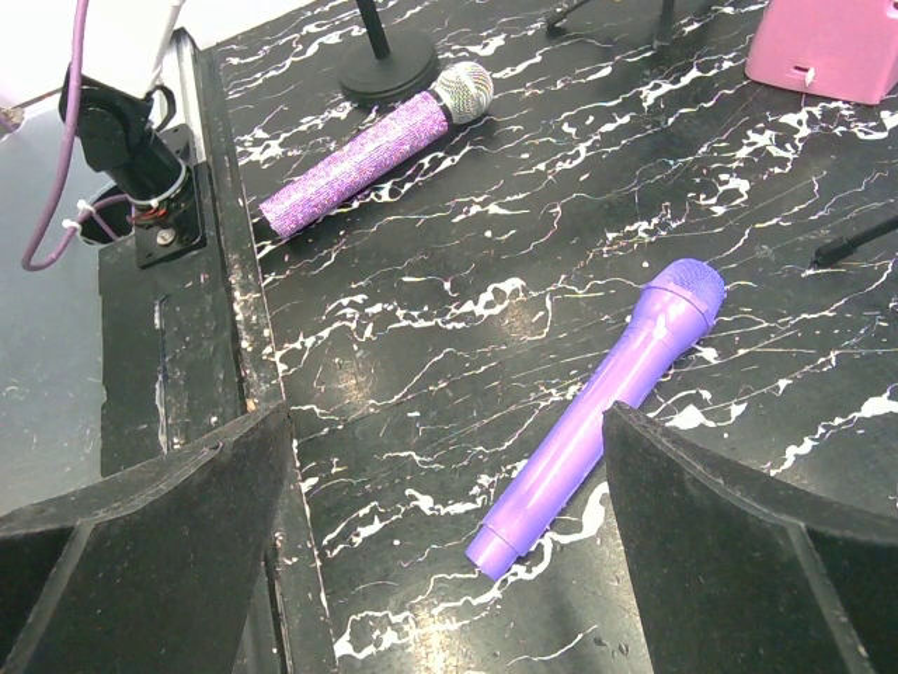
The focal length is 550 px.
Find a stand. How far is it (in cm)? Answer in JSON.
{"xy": [379, 73], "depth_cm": 56.7}
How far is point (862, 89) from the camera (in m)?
0.427
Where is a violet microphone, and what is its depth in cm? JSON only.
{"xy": [678, 305], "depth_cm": 33.3}
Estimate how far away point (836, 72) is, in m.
0.427
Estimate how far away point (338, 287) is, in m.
0.460
